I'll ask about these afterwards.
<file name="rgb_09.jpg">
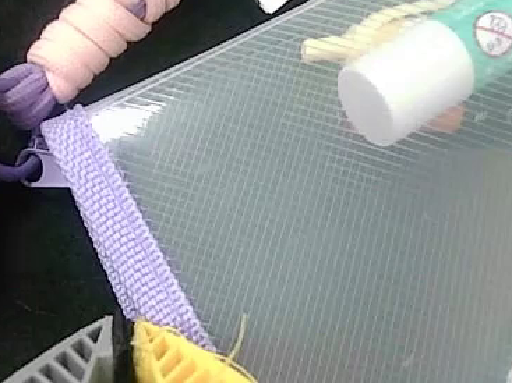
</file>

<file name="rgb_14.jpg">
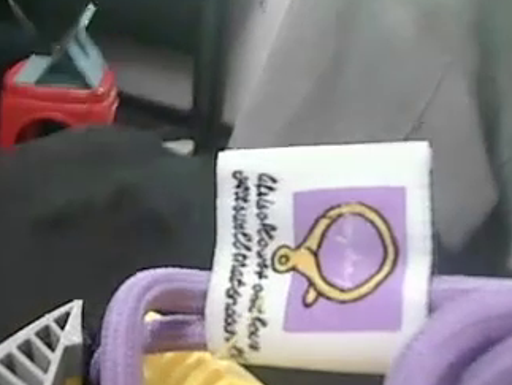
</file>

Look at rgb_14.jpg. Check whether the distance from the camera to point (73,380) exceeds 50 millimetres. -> Yes
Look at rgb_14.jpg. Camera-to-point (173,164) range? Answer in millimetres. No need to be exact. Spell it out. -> Five hundred nine millimetres
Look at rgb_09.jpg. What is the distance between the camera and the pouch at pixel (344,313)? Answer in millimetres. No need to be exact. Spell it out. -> One hundred fifty-five millimetres
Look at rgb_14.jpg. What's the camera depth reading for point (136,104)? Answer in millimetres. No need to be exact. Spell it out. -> Two thousand three hundred seventy-two millimetres
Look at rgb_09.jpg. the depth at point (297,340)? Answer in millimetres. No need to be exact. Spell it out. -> One hundred fifty-one millimetres
